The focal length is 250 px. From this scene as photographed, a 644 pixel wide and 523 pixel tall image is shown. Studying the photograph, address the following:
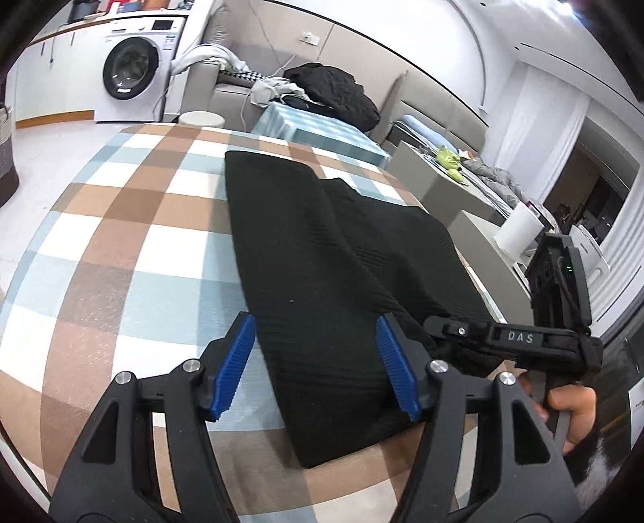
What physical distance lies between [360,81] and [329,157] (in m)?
2.411

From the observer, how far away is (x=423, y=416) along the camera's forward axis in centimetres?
6.0

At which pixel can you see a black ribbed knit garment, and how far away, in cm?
(322, 265), 22.9 cm

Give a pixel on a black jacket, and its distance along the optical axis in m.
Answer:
[334,91], 1.570 m

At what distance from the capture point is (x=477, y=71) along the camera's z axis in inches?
91.66

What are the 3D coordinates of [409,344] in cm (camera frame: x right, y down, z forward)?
(3.8, 3.6, 8.9)

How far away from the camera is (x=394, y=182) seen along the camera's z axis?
0.624 metres

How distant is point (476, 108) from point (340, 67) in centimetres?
245.3

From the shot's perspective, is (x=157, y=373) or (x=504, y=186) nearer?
(x=157, y=373)

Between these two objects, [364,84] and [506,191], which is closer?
[506,191]

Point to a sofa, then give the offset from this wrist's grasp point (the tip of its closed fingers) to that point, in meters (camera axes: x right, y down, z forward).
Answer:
[225,88], offset (-0.588, -1.128, 1.176)

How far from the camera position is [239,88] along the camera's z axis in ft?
4.528

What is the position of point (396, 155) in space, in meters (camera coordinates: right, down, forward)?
(0.400, -0.476, 1.101)

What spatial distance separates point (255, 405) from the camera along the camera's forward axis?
0.146 metres

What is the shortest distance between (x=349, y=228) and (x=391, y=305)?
0.437ft

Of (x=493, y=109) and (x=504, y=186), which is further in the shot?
(x=493, y=109)

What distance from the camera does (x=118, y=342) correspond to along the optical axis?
5.13 inches

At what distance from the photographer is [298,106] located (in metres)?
1.413

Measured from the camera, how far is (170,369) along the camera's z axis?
0.453 ft

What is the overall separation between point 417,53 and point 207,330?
334.8 centimetres

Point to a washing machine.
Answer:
[132,69]

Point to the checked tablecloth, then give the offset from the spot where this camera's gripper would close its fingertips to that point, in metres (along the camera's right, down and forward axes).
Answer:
(132, 225), offset (-0.189, -0.064, 0.077)
